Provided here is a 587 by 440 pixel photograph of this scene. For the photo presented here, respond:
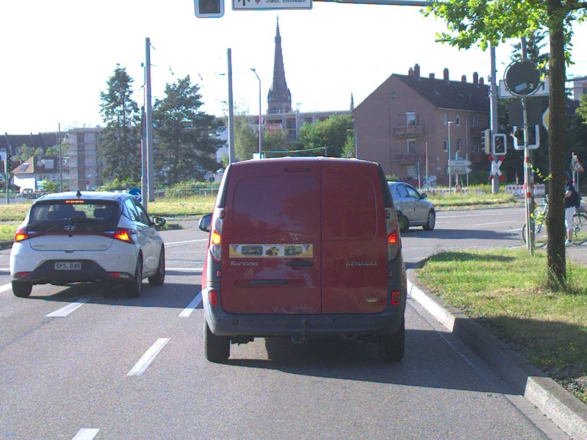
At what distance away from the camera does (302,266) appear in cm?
1309

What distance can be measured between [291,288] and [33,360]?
258 centimetres

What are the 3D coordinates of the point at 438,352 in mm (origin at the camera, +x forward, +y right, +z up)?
(14930, 1352, -1223)

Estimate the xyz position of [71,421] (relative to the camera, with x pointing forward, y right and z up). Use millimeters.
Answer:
(10517, -1451, -1308)

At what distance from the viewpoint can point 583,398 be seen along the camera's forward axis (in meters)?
10.7

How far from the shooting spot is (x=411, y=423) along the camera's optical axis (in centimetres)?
1046

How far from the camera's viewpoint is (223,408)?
1124cm

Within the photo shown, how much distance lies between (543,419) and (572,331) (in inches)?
170

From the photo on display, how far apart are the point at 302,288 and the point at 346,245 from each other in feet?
1.66

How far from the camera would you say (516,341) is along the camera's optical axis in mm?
14483

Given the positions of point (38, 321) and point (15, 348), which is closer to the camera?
point (15, 348)

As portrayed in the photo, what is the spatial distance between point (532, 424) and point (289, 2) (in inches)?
992

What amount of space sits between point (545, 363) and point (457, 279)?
977 centimetres

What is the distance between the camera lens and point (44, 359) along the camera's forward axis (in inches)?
562

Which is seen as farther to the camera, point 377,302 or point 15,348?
point 15,348

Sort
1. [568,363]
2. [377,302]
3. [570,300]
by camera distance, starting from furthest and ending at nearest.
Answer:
[570,300], [377,302], [568,363]

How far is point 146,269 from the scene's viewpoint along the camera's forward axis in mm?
21423

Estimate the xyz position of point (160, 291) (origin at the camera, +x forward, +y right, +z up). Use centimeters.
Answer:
(2314, -192, -103)

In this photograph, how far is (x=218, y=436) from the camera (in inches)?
389

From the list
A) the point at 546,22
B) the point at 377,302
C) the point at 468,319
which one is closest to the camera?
the point at 377,302

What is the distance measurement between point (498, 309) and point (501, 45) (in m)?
5.33

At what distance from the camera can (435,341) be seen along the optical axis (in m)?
15.9

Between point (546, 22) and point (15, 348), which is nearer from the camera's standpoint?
point (15, 348)
